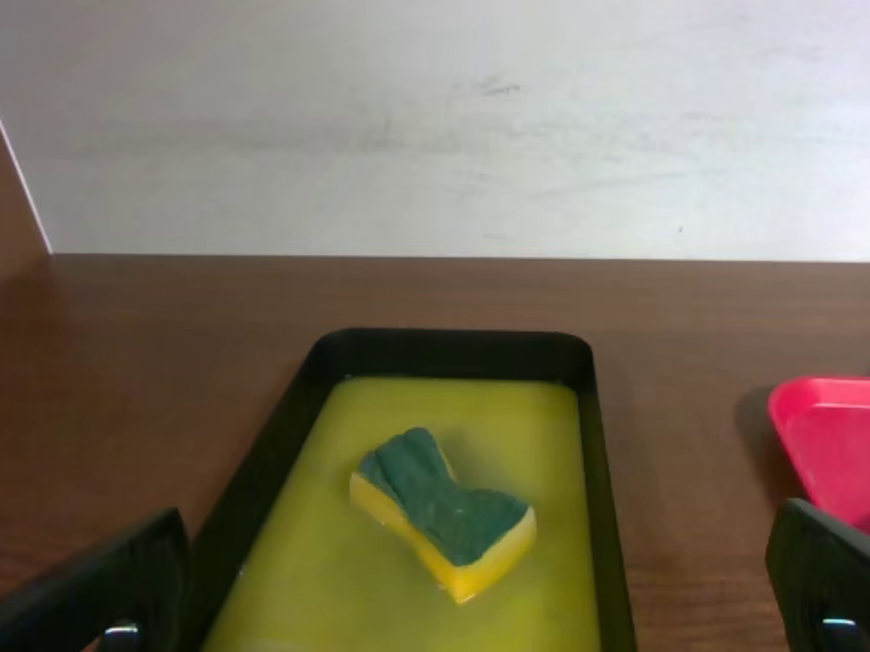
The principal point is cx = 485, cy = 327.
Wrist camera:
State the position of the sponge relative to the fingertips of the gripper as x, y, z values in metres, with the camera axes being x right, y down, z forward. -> [-0.008, 0.060, 0.182]
